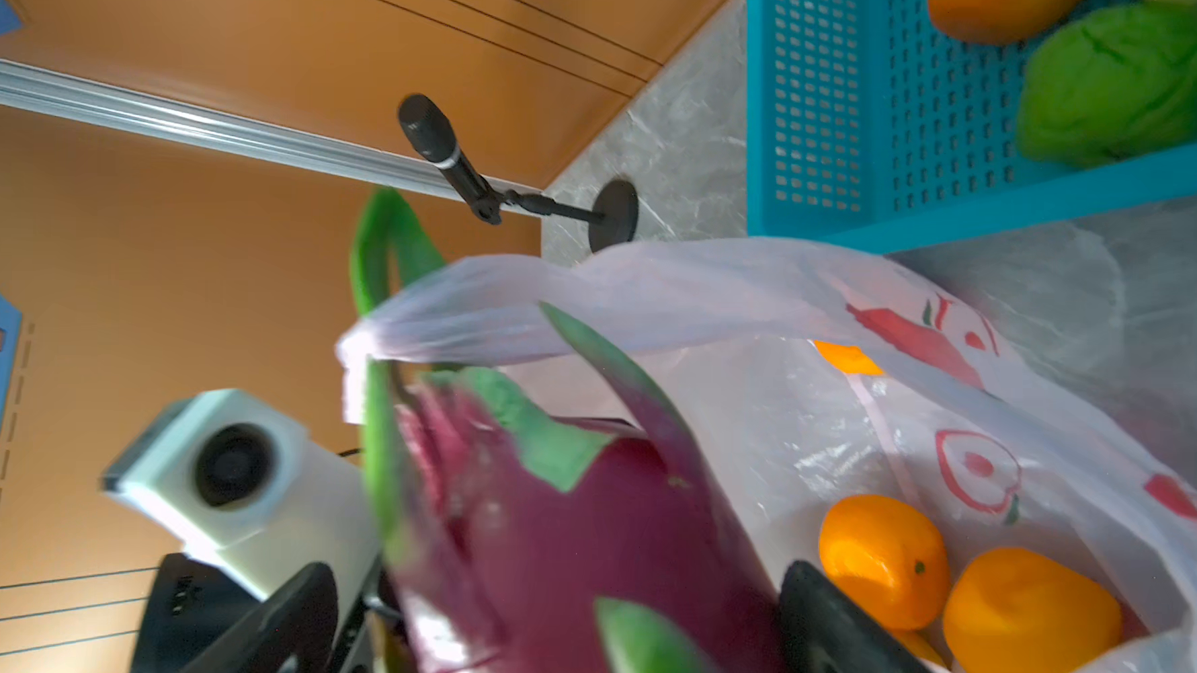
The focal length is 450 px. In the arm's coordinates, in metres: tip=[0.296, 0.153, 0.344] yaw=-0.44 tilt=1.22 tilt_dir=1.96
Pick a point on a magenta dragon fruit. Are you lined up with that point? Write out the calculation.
Magenta dragon fruit: pixel (586, 593)
Spot straight below the gripper: (1106, 493)
Error right in the picture ≈ 0.016 m, after correcting for the viewing angle (in raw pixels, the point is left of the landing spot)
Error up in the picture ≈ 0.003 m
Picture right, in the arm's axes = (cos(yaw), sin(yaw)) = (cos(-0.44), sin(-0.44)) = (0.905, -0.426)
Picture up, in the arm's axes = (-sin(yaw), cos(yaw)) = (0.426, 0.905)
Move = error right · picture right + error up · picture up = 0.016 · (0.905, -0.426) + 0.003 · (0.426, 0.905) = (0.016, -0.004) m
New position = tip + move = (0.296, 0.153) + (0.016, -0.004) = (0.312, 0.149) m
Distance to move = √(0.016² + (-0.004)²) = 0.016 m
Lined up (within 0.02 m)? 0.016 < 0.02, so yes
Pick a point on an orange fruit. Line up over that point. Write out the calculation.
Orange fruit: pixel (1029, 618)
Spot straight below the gripper: (1106, 493)
Error right in the picture ≈ -0.022 m
Error up in the picture ≈ -0.054 m
Picture right, in the arm's axes = (cos(yaw), sin(yaw)) = (cos(-0.44), sin(-0.44)) = (0.905, -0.426)
Picture up, in the arm's axes = (-sin(yaw), cos(yaw)) = (0.426, 0.905)
Move = error right · picture right + error up · picture up = -0.022 · (0.905, -0.426) + (-0.054) · (0.426, 0.905) = (-0.043, -0.039) m
New position = tip + move = (0.296, 0.153) + (-0.043, -0.039) = (0.253, 0.114) m
Distance to move = √((-0.043)² + (-0.039)²) = 0.058 m
Lined up already (within 0.02 m)? 0.058 ≥ 0.02, so no
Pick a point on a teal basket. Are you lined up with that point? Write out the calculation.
Teal basket: pixel (886, 164)
Spot straight below the gripper: (1106, 493)
Error right in the picture ≈ -0.071 m
Error up in the picture ≈ 0.220 m
Picture right, in the arm's axes = (cos(yaw), sin(yaw)) = (cos(-0.44), sin(-0.44)) = (0.905, -0.426)
Picture up, in the arm's axes = (-sin(yaw), cos(yaw)) = (0.426, 0.905)
Move = error right · picture right + error up · picture up = -0.071 · (0.905, -0.426) + 0.220 · (0.426, 0.905) = (0.029, 0.229) m
New position = tip + move = (0.296, 0.153) + (0.029, 0.229) = (0.325, 0.382) m
Distance to move = √(0.029² + 0.229²) = 0.231 m
Lined up (within 0.02 m)? 0.231 ≥ 0.02, so no
